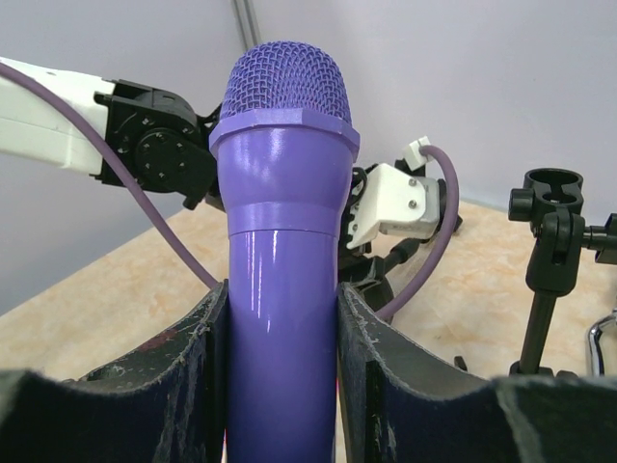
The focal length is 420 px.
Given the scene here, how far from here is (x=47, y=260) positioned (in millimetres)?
715

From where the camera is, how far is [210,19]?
2.613ft

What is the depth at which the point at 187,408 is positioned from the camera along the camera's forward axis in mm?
76

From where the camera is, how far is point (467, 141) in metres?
0.66

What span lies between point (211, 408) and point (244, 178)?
0.207 feet

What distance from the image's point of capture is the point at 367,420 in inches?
3.34

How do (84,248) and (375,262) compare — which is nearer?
(375,262)

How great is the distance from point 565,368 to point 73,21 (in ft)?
2.64

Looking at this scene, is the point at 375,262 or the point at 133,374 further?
the point at 375,262

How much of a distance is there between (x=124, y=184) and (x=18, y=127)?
0.07 m

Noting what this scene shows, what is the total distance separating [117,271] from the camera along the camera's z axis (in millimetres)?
682

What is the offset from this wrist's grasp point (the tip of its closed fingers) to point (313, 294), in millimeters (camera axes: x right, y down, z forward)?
(10, -3, -28)

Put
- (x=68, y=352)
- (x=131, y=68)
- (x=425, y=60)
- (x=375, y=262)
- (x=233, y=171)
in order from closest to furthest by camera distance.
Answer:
1. (x=233, y=171)
2. (x=375, y=262)
3. (x=68, y=352)
4. (x=425, y=60)
5. (x=131, y=68)

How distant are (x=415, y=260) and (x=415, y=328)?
0.12 metres

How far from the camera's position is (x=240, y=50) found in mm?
867

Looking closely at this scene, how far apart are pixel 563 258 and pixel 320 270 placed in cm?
13.2

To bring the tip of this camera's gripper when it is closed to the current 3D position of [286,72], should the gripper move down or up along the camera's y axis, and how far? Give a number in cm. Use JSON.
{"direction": "up", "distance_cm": 7.0}

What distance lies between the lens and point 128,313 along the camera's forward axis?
590 millimetres

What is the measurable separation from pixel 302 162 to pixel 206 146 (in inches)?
7.18

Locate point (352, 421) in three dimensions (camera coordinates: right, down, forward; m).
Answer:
(0.011, 0.048, 0.104)

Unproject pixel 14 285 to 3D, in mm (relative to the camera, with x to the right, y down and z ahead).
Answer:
(-500, 93, 688)

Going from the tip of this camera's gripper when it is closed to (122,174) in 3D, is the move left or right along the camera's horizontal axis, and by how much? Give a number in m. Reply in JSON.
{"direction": "left", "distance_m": 0.111}

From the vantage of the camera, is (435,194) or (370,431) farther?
(435,194)

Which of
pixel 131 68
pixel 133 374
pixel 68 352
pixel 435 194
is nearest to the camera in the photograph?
pixel 133 374

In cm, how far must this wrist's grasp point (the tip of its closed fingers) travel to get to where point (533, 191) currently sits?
15.0

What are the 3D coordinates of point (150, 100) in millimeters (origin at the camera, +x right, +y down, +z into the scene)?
(-106, -87, 275)

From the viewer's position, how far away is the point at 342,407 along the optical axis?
0.407 ft
